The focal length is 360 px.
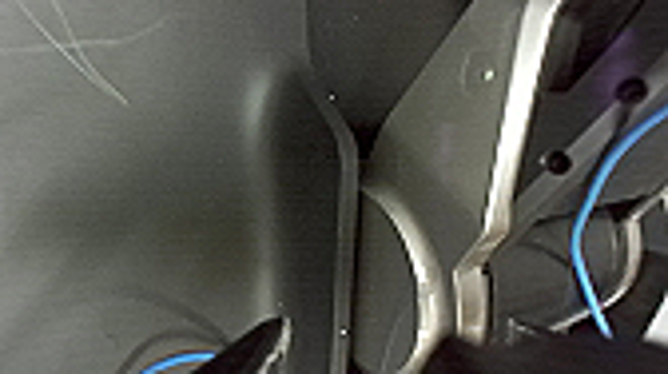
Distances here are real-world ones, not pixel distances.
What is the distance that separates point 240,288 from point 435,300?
0.345ft

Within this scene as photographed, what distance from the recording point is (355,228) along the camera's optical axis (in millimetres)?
180

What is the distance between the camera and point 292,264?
197 millimetres

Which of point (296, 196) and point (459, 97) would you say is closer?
point (459, 97)

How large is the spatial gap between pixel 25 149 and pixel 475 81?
0.186 meters

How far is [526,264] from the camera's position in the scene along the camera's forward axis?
0.170 meters

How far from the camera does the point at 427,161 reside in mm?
158

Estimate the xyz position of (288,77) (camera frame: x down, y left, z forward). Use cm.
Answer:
(-6.5, 2.2, 19.3)

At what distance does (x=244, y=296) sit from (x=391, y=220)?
0.310 feet

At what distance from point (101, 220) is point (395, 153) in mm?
140

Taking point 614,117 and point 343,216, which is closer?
point 614,117

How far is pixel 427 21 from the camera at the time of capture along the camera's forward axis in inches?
11.16

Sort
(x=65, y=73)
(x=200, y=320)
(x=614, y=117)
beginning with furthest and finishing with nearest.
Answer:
(x=200, y=320)
(x=65, y=73)
(x=614, y=117)

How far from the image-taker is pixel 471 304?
149 mm

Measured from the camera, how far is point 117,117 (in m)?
0.161

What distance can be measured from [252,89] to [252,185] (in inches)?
1.99

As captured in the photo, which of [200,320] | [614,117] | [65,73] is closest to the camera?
[614,117]

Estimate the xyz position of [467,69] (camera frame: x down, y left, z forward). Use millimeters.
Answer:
(-52, -56, 145)

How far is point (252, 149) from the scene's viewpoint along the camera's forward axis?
19.1 centimetres

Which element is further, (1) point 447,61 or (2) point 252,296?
(2) point 252,296

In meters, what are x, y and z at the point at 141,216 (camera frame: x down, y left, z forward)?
(0.009, 0.090, 0.170)

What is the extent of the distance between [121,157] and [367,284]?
13.4 centimetres

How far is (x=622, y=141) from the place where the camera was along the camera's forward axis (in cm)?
12.5
